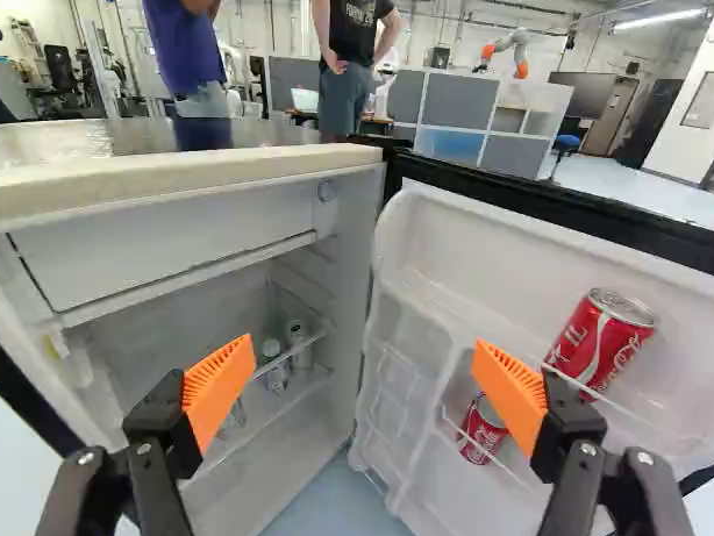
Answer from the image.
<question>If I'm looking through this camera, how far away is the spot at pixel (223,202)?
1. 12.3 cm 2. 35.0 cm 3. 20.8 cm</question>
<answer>2</answer>
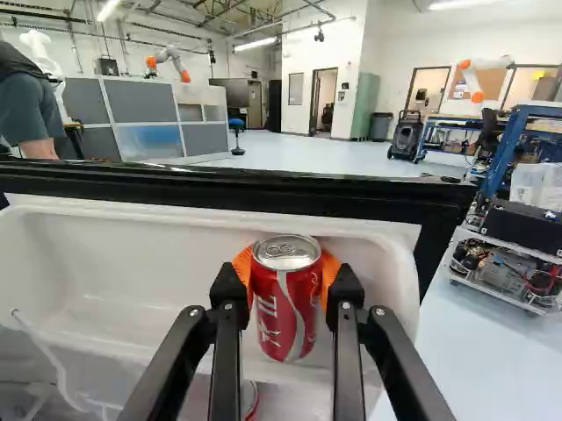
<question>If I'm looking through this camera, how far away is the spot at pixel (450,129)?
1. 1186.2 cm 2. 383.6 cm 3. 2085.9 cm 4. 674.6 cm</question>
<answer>2</answer>
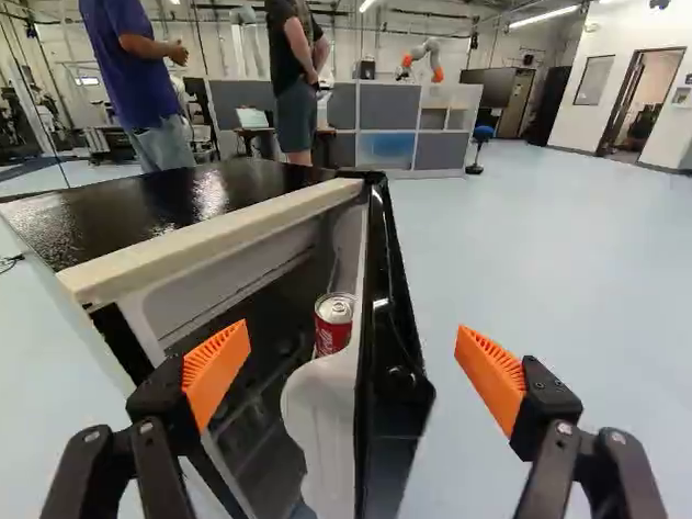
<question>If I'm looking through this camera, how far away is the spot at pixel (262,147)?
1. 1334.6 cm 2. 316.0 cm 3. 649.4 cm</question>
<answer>2</answer>
